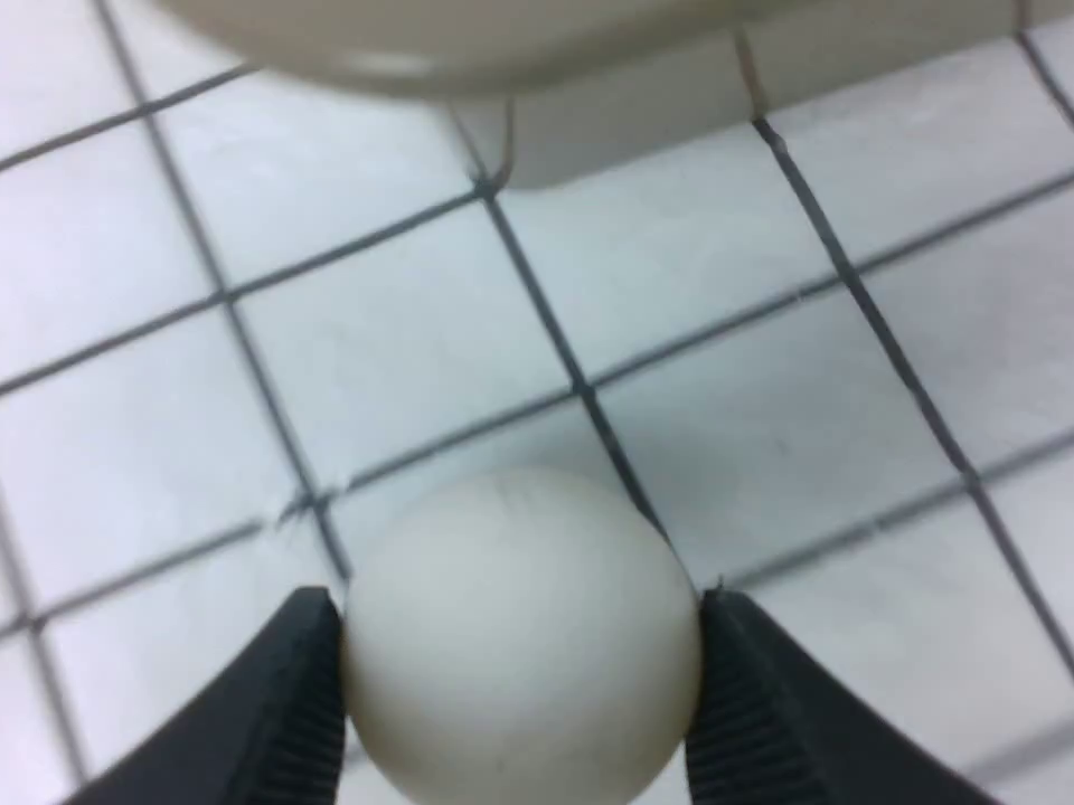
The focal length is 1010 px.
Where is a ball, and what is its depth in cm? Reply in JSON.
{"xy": [524, 627], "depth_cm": 8.4}
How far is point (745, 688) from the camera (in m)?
0.097
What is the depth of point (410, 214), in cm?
15.4
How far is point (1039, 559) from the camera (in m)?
0.143
